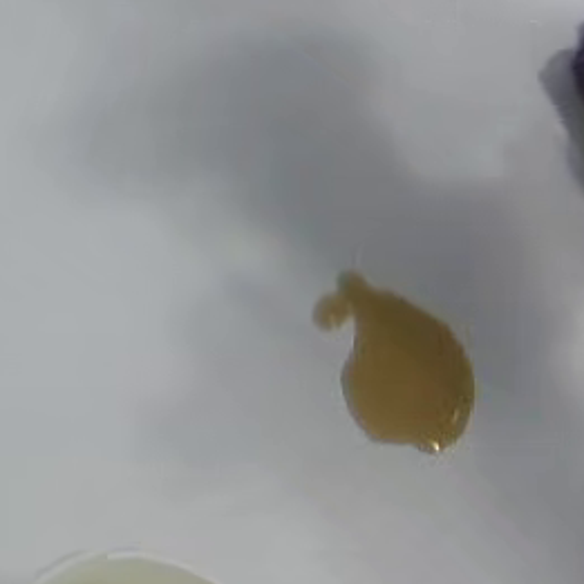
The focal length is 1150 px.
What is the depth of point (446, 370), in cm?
35.6
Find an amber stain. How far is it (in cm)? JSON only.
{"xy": [408, 377], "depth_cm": 35.0}
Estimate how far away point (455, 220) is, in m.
0.373
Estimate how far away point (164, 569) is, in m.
0.261
